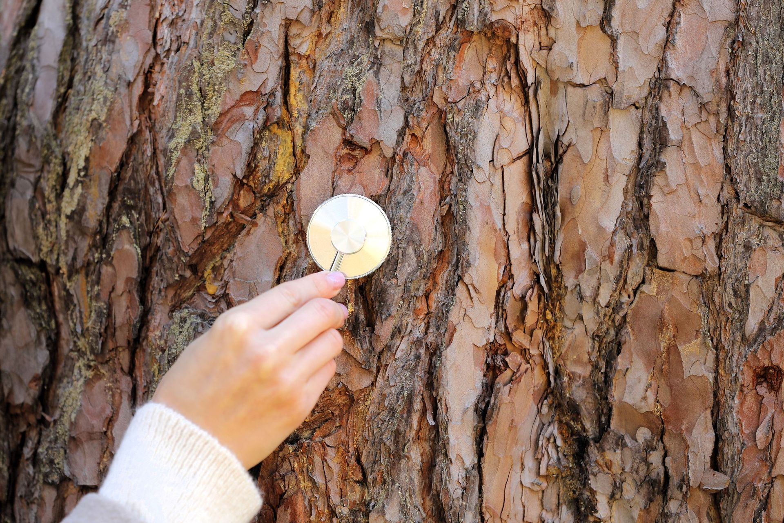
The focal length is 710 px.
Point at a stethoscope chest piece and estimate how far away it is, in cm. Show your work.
Pixel: (349, 235)
Opposite edges: (307, 226), (390, 244)
Size in the image = √((390 - 307)² + (244 - 226)²) = 85 px
Actual size ≈ 4.5 cm
Depth = focal length · actual size / size in the image = 710 · 4.5 / 85 = 37.6 cm
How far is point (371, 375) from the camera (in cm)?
38.3
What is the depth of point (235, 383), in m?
0.316
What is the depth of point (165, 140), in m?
0.377
